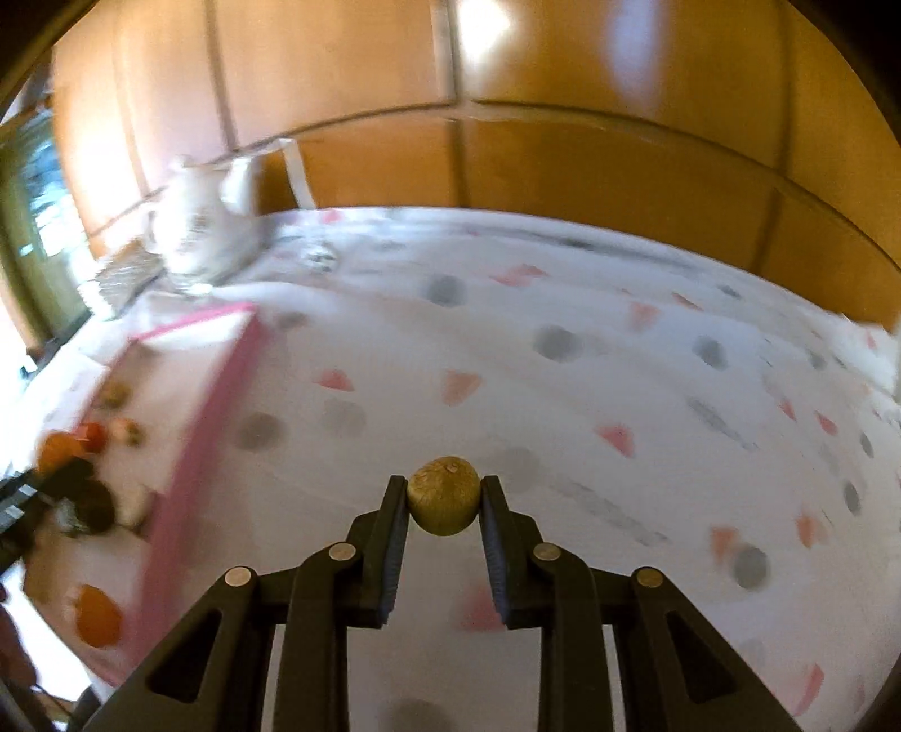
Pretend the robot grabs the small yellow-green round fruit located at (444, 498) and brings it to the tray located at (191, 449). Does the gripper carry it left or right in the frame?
left
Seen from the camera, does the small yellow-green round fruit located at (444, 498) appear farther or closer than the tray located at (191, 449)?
closer
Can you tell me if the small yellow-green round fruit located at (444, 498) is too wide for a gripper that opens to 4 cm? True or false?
false
